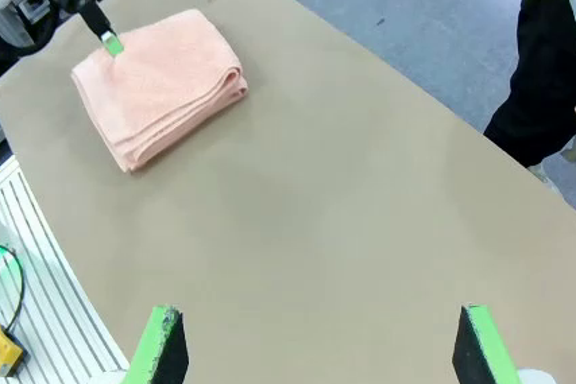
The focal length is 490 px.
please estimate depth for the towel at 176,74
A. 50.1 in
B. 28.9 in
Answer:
B
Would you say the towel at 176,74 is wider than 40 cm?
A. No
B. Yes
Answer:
A
